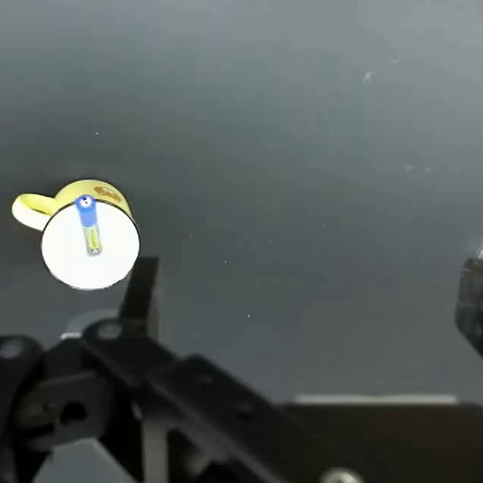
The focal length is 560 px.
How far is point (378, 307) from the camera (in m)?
0.746
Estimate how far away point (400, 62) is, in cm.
62.8
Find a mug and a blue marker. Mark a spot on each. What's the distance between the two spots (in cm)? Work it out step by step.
Mug: at (90, 258), depth ≈ 53.8 cm
Blue marker: at (87, 201), depth ≈ 49.6 cm
Difference across the image ≈ 5.5 cm
Depth difference = 53.8 - 49.6 = 4.2 cm
Total distance = √(difference across the image² + depth difference²) = √(5.5² + 4.2²) = 6.9 cm
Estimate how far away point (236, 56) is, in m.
0.585
